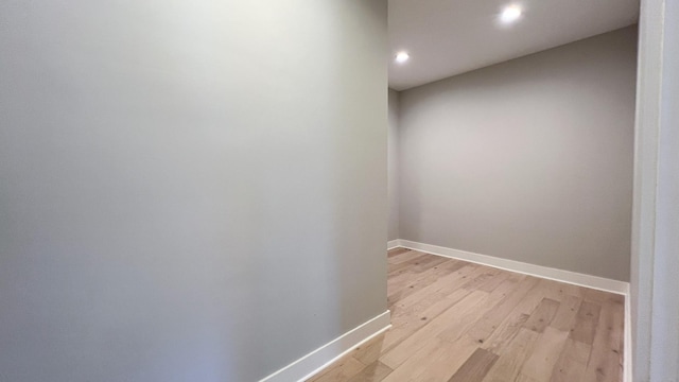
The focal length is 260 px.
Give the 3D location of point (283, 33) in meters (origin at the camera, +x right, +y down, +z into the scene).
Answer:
(-0.27, -0.77, 1.30)

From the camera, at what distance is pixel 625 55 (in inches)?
89.1

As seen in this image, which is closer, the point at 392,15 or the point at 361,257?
the point at 361,257

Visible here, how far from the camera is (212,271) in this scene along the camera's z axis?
1107 millimetres

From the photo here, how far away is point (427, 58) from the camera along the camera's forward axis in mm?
2861

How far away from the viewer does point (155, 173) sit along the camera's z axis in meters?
0.97

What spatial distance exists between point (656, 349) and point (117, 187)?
134 cm

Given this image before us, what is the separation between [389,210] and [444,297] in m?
1.66

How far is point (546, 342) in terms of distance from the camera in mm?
1702

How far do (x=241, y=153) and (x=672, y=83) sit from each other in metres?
1.21

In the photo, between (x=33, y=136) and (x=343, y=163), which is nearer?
(x=33, y=136)

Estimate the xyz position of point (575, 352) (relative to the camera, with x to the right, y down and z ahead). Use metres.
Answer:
(1.43, 0.98, 1.60)

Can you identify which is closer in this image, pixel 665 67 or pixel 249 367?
pixel 665 67

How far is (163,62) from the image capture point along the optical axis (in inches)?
38.6

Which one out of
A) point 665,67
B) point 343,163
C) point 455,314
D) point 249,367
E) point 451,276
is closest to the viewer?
point 665,67

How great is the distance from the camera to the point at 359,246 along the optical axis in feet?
5.55

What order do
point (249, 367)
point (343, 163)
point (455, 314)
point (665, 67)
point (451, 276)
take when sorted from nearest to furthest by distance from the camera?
1. point (665, 67)
2. point (249, 367)
3. point (343, 163)
4. point (455, 314)
5. point (451, 276)

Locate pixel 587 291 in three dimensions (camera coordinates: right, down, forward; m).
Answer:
(2.27, 0.92, 2.42)

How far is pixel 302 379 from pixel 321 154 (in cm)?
121

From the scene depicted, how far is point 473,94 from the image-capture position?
3.15 m

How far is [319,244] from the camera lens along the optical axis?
4.85ft

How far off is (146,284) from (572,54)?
3686 millimetres

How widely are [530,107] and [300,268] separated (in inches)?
113
